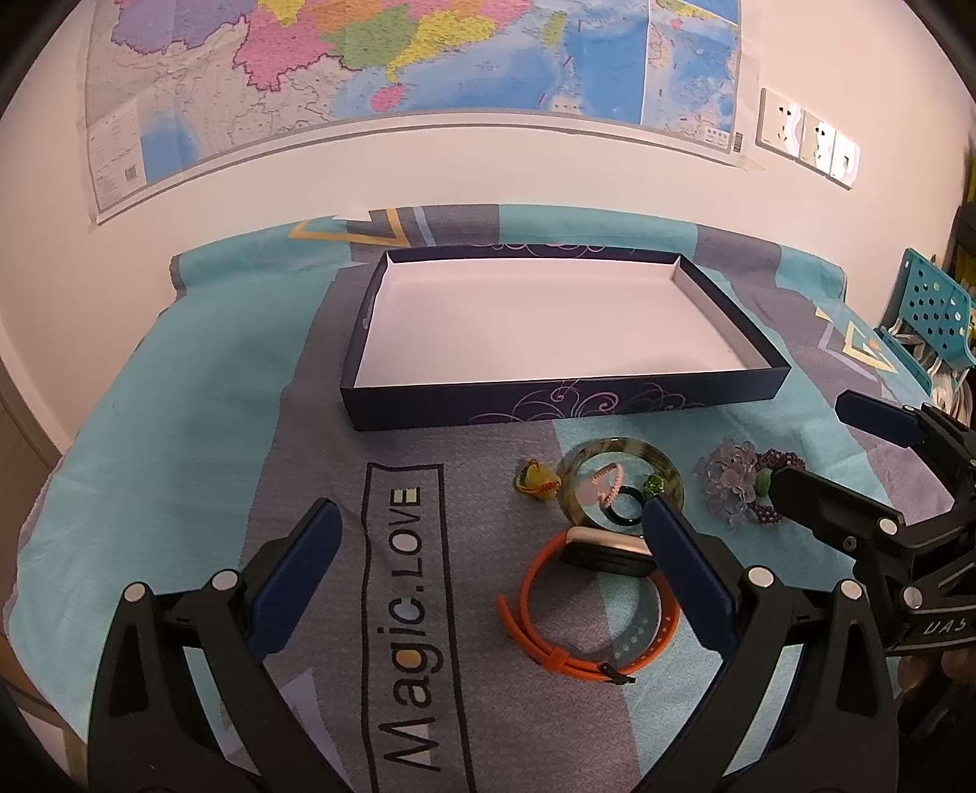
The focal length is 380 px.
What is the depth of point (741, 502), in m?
0.157
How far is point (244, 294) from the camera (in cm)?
33.4
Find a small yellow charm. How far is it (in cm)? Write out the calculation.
Pixel: (534, 480)
Edges: (519, 470), (555, 494)
Span in the image = sqrt((555 - 519)^2 + (494 - 470)^2) = 43 px
Physical span ≈ 2.1 cm
Depth = focal length * physical span / span in the image = 380 * 2.1 / 43 = 18.6 cm
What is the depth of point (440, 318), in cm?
28.1
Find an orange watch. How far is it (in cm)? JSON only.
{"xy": [595, 549], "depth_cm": 13.5}
